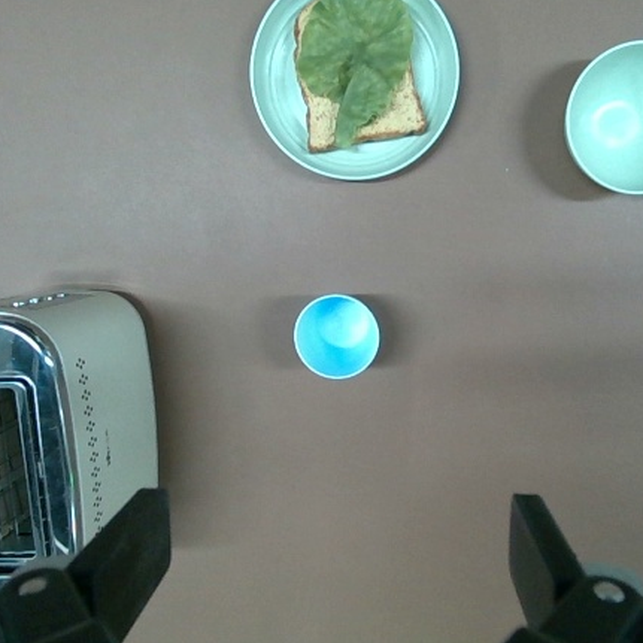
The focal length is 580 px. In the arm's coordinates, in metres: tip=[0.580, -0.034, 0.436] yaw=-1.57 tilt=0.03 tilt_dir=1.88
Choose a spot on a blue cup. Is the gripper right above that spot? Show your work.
Blue cup: at (334, 330)
Going straight down, the gripper lands at: (378, 329)
Offset right in the image ~ -0.046 m
Offset up in the image ~ -0.003 m
Image right, in the arm's axes = (cos(yaw), sin(yaw)) = (cos(-1.57), sin(-1.57)) = (0.001, -1.000)
Image up, in the arm's axes = (-sin(yaw), cos(yaw)) = (1.000, 0.001)
Move = offset right * image right + offset up * image up = -0.046 * (0.001, -1.000) + (-0.003) * (1.000, 0.001) = (-0.003, 0.046) m
Goal = tip + move = (0.580, -0.034) + (-0.003, 0.046) = (0.577, 0.012) m
Distance to move = sqrt((-0.003)**2 + 0.046**2) = 0.046 m
Lined up (within 0.02 m)? 0.046 >= 0.02, so no
